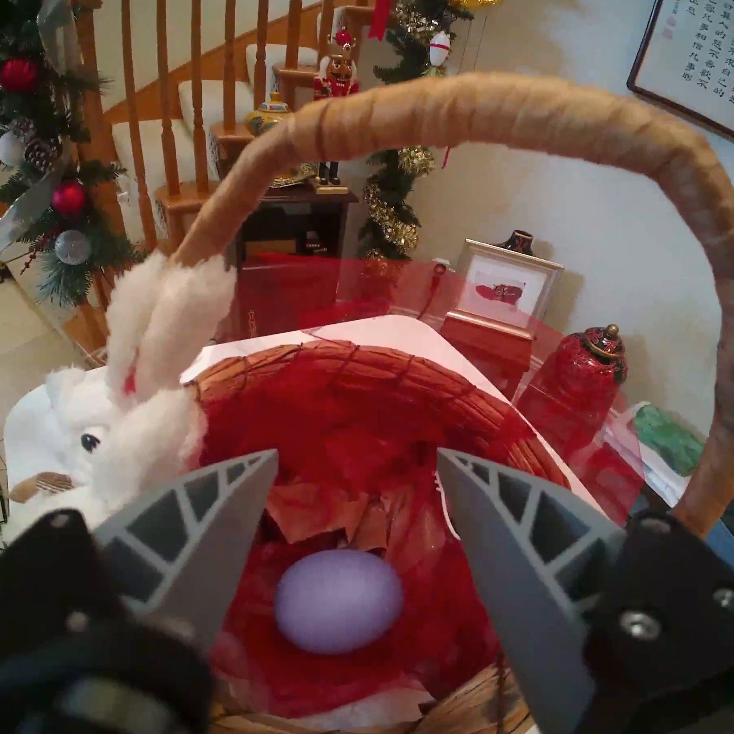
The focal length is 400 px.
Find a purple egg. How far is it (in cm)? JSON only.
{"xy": [338, 602], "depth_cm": 14.3}
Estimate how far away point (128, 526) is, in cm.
7.3
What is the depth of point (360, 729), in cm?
12.2
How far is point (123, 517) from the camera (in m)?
0.075
